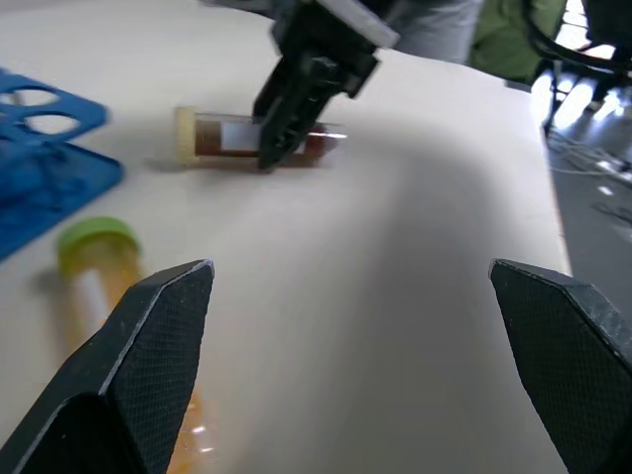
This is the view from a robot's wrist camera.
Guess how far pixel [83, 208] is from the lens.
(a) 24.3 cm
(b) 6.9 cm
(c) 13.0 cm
a
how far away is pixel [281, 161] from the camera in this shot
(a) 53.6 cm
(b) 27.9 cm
b
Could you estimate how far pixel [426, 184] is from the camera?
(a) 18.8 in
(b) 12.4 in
b
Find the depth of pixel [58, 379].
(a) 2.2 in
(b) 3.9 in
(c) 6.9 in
a
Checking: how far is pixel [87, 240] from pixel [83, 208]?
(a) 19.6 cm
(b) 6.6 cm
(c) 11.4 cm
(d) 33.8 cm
b
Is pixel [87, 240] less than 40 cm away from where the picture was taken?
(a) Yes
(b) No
a
